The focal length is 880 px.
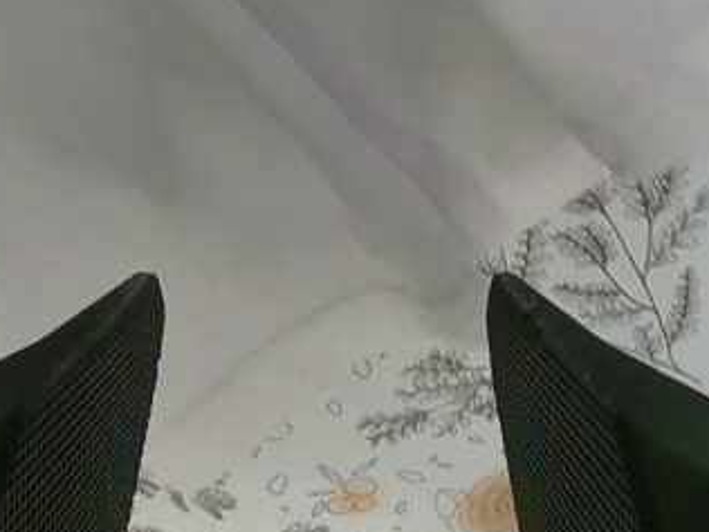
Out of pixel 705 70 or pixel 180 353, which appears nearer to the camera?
pixel 705 70

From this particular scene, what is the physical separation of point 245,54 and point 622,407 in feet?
0.287

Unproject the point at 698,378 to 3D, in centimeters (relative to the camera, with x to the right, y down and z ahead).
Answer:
(8.9, 2.8, 23.3)

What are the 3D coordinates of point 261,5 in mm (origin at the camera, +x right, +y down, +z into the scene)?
(-15, -43, 141)

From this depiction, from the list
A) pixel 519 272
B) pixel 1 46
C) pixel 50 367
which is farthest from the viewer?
pixel 519 272

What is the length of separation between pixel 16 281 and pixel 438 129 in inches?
3.48

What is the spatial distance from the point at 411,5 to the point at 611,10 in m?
0.036

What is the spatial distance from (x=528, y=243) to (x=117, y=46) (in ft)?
0.311

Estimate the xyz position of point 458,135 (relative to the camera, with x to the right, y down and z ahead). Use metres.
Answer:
(0.020, -0.025, 0.166)

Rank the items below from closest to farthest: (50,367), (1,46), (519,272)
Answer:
(50,367) < (1,46) < (519,272)

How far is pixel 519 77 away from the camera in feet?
0.520

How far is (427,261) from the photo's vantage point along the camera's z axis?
0.188 m

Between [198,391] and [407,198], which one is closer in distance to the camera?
[407,198]

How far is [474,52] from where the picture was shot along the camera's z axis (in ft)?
0.503

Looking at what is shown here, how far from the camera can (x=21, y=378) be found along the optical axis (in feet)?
0.319

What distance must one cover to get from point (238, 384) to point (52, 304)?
48mm

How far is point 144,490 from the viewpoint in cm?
23.1

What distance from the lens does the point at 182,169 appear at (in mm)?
161

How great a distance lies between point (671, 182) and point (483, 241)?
0.040 m

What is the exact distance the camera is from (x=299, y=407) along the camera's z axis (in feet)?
0.710

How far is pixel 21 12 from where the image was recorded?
135 millimetres

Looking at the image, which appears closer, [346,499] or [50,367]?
[50,367]

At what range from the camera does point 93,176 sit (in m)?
0.159
